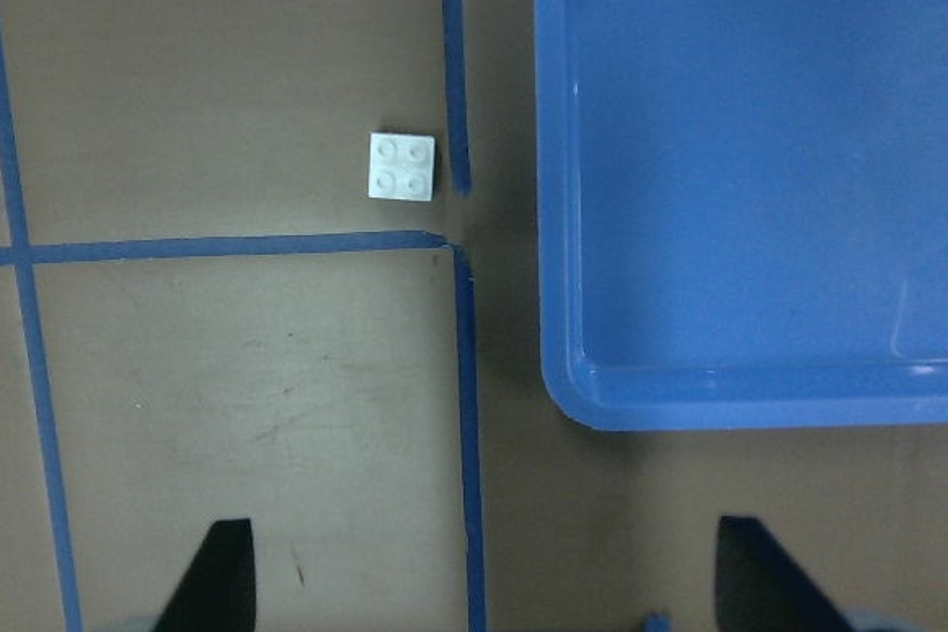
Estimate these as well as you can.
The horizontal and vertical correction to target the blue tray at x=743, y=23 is 14.4 cm to the right and 14.9 cm up.
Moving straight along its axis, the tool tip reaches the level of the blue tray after 24.2 cm.
